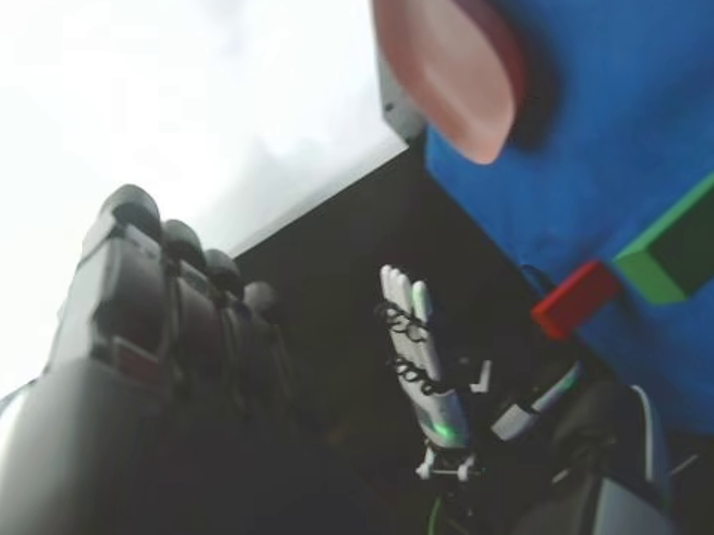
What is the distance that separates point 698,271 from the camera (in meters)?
0.18

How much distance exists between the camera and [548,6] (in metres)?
0.24

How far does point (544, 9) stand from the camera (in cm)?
24.5

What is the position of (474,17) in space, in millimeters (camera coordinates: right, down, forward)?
(57, -121, 265)

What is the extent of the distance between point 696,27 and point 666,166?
0.228 ft

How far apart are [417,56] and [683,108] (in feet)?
0.65

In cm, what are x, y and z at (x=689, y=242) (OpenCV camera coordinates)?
(12.0, -1.0, 18.4)

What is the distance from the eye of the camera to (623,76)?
230 mm

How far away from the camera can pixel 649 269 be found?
0.619 feet

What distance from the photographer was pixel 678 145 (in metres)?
0.23

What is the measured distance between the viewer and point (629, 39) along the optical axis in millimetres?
215

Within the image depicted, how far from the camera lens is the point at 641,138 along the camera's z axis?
24.4 centimetres

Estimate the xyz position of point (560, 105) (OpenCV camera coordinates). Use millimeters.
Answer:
(107, -85, 281)

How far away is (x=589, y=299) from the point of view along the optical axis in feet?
1.21
